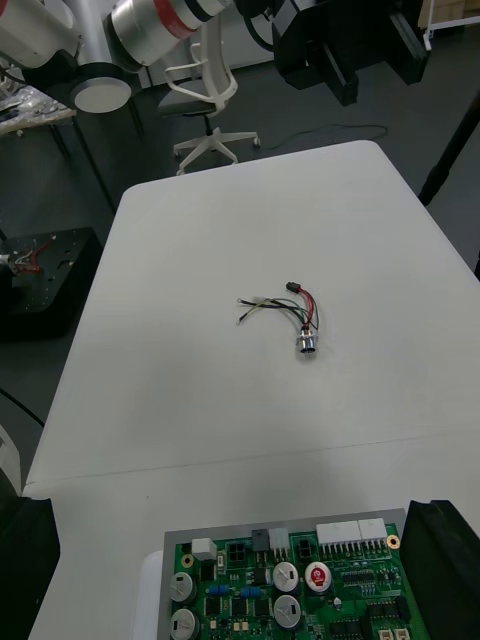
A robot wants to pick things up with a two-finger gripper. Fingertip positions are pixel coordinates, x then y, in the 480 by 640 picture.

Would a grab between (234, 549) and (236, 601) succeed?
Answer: No

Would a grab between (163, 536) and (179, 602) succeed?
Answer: No

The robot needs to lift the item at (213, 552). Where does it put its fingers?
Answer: [[206, 527], [206, 575]]

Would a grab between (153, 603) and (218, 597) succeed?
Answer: Yes

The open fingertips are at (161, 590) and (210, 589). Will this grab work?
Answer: Yes

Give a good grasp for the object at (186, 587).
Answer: [[158, 588], [214, 591]]

